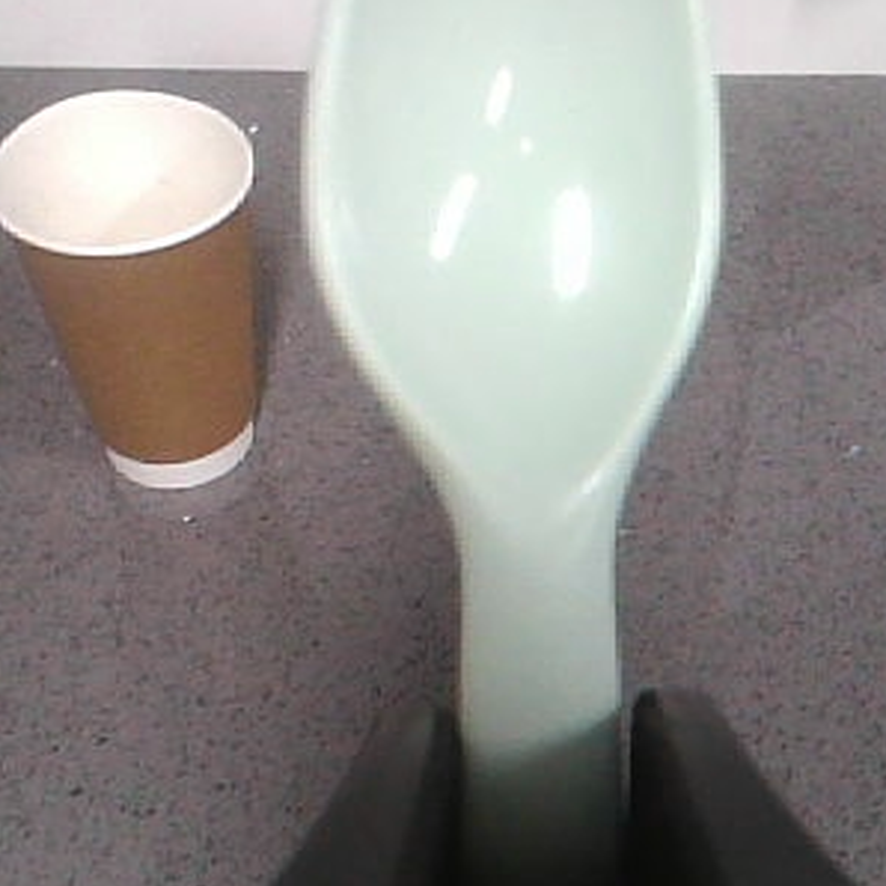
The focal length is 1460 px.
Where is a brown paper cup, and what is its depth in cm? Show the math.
Position in the image: (114, 188)
Endpoints: (116, 93), (126, 473)
Span in the image = √((126 − 116)² + (473 − 93)²) = 380 px
Real span ≈ 14.1 cm
Depth = focal length × real span ÷ span in the image = 1460 × 14.1 ÷ 380 = 54.2 cm
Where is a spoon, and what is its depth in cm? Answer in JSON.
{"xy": [512, 135], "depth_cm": 14.6}
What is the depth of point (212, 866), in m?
0.460
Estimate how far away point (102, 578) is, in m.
0.535
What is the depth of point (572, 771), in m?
0.120
